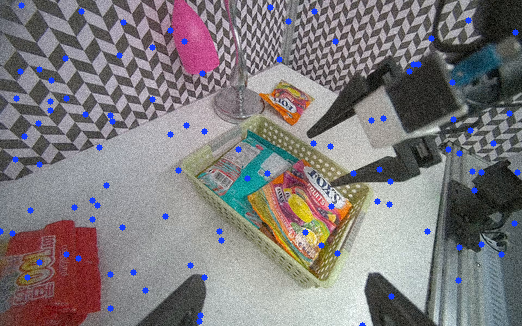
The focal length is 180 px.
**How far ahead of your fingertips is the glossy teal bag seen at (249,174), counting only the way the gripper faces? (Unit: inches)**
~9.6 in

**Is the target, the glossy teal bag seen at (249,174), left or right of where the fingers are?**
left

